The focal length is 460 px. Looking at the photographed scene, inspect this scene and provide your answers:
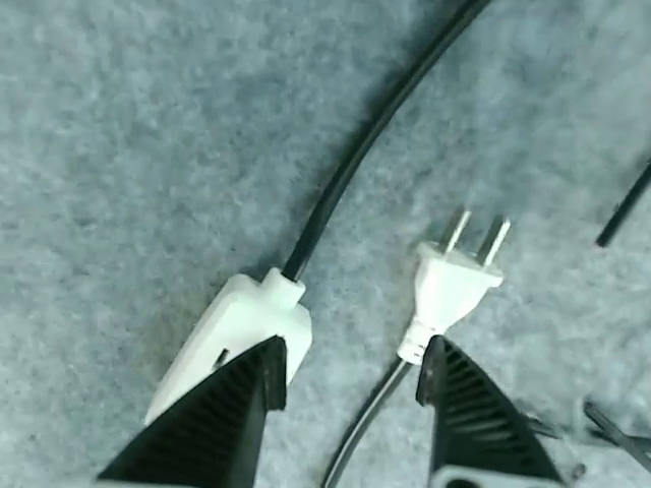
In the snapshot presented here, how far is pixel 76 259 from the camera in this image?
125 millimetres

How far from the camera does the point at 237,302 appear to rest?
12.0cm

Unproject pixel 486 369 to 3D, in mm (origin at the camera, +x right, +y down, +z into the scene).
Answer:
(46, 38, 140)

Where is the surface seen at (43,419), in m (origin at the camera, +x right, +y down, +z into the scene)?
(-0.095, 0.056, 0.148)

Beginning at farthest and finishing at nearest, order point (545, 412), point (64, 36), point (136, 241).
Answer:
1. point (545, 412)
2. point (136, 241)
3. point (64, 36)

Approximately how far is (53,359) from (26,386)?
0.01 metres

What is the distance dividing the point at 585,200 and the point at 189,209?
4.00 inches

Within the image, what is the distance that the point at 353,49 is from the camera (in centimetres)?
10.4

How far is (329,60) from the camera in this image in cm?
10.5

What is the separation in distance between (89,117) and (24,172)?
0.075ft

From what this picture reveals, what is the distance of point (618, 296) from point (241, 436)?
10.8 centimetres

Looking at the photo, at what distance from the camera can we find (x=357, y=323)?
0.13 meters

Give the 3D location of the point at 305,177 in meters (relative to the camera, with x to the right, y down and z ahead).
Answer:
(-0.008, -0.017, 0.116)

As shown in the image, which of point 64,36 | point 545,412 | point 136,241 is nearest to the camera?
point 64,36

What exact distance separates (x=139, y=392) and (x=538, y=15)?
0.15 metres

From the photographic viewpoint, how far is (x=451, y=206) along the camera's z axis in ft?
0.39

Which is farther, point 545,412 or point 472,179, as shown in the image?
point 545,412

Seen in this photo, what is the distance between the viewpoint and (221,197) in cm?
11.8

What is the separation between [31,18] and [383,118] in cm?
8.2

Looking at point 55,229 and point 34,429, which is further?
point 34,429

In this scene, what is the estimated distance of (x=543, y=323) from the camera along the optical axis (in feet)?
0.43

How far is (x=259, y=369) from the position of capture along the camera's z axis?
106mm

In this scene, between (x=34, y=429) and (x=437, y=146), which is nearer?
(x=437, y=146)
